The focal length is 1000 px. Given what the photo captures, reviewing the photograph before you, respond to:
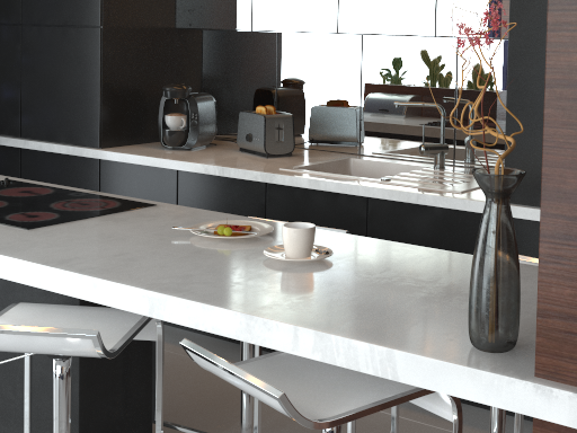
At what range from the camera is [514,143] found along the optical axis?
6.34 ft

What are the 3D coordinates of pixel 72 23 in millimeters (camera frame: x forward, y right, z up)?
(4685, -1014, 909)

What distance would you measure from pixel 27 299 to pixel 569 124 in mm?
1792

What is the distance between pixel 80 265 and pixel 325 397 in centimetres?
81

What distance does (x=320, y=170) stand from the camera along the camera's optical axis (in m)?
4.29

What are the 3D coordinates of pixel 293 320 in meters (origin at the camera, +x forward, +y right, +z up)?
(2.09, 0.01, -0.21)

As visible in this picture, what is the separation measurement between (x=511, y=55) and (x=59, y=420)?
1848 millimetres

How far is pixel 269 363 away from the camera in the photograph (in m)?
2.22

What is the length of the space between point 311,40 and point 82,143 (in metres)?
1.18

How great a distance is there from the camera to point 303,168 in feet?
13.8

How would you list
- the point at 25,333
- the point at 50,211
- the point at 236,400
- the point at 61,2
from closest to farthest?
1. the point at 25,333
2. the point at 50,211
3. the point at 236,400
4. the point at 61,2

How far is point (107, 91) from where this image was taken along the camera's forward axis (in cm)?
466

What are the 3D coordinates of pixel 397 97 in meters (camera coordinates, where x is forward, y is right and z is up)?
(4.42, 0.49, 0.53)

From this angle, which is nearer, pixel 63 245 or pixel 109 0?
pixel 63 245

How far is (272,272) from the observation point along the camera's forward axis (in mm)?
2478

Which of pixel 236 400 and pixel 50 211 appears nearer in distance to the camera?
pixel 50 211

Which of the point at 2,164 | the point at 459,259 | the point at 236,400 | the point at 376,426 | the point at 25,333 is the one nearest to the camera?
the point at 25,333

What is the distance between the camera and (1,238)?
2821 millimetres

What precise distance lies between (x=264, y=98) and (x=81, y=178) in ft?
3.10

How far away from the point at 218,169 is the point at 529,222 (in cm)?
140

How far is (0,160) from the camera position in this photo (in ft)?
16.9

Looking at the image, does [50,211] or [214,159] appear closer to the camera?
[50,211]

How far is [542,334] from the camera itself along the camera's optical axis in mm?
1753
